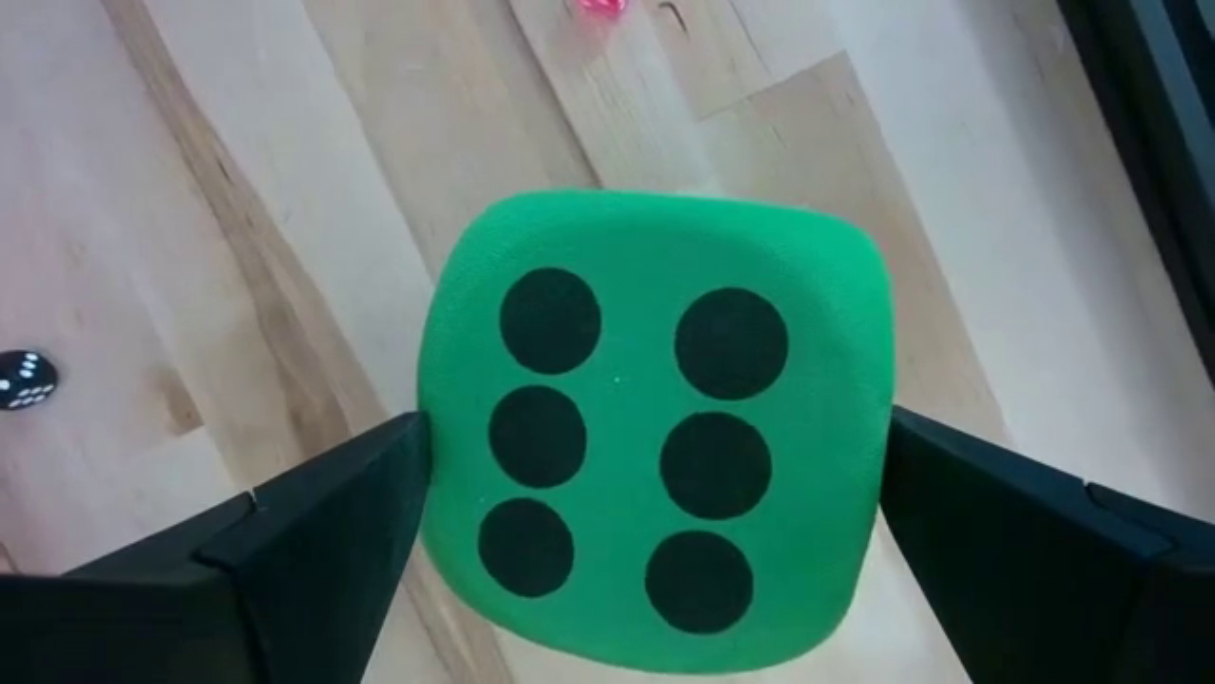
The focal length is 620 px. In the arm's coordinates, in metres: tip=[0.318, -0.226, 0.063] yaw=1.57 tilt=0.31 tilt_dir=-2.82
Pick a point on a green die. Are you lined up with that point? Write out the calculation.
Green die: pixel (655, 377)
Where the gripper would land: (663, 446)
Offset right in the image ≈ -0.001 m
Offset up in the image ≈ 0.013 m
Image right, in the arm's axes = (cos(yaw), sin(yaw)) = (cos(1.57), sin(1.57)) = (0.001, 1.000)
Image up, in the arm's axes = (-sin(yaw), cos(yaw)) = (-1.000, 0.001)
Move = offset right × image right + offset up × image up = -0.001 × (0.001, 1.000) + 0.013 × (-1.000, 0.001) = (-0.013, -0.001) m
Target = tip + move = (0.318, -0.226) + (-0.013, -0.001) = (0.305, -0.227) m
Distance to move = √((-0.013)² + (-0.001)²) = 0.013 m
Lined up (within 0.02 m)? 0.013 < 0.02, so yes
